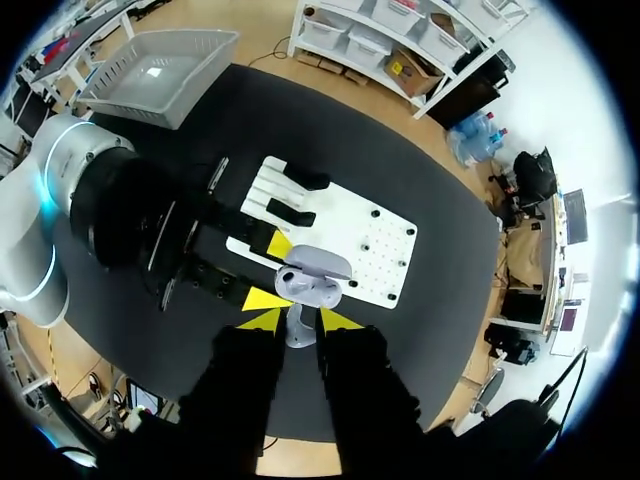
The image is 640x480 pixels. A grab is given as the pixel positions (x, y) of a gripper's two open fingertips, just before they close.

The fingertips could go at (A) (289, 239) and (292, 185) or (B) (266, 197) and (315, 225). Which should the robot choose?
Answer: B

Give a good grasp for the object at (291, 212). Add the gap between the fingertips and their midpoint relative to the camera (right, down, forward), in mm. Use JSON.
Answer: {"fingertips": [[264, 202], [312, 229]], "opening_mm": 78, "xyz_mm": [-27, -25, 301]}

